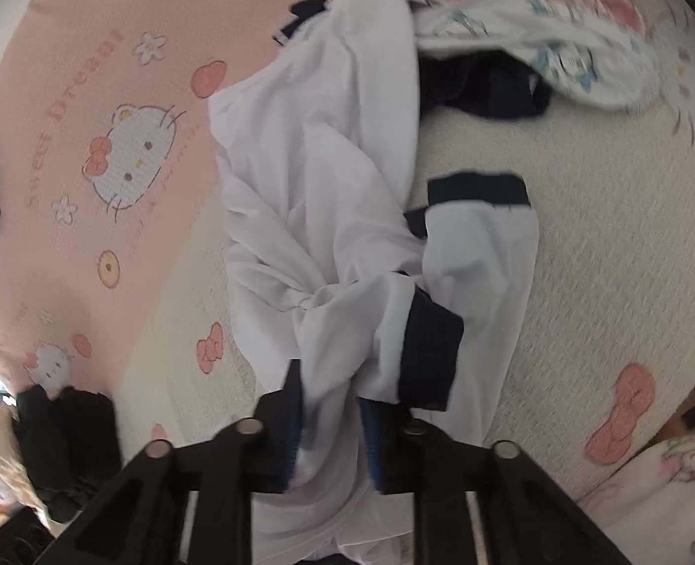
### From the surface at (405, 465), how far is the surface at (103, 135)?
Roughly 560 mm.

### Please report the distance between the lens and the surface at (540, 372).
Estimated at 121 mm.

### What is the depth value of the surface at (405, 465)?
About 70 mm.

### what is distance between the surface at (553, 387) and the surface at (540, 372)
Somewhere around 11 mm.

